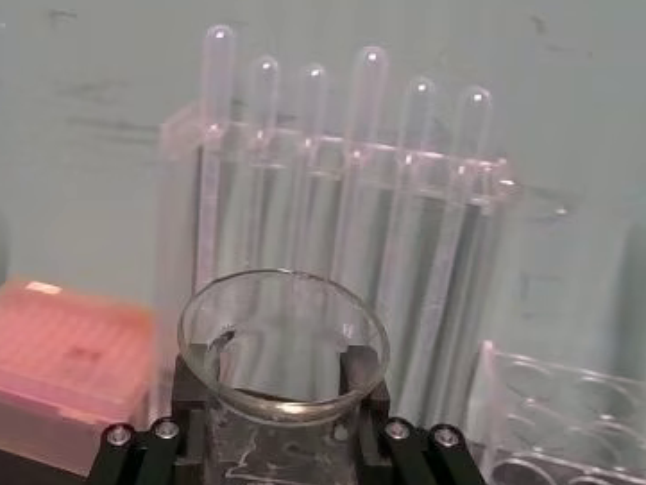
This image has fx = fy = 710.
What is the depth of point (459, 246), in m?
0.367
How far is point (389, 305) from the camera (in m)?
0.391
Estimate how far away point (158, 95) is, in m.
0.392
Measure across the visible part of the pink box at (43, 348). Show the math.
Real size ≈ 9.6 cm
Edges: (18, 452), (59, 288)
Size in the image = √((59 - 18)² + (452 - 288)²) = 169 px
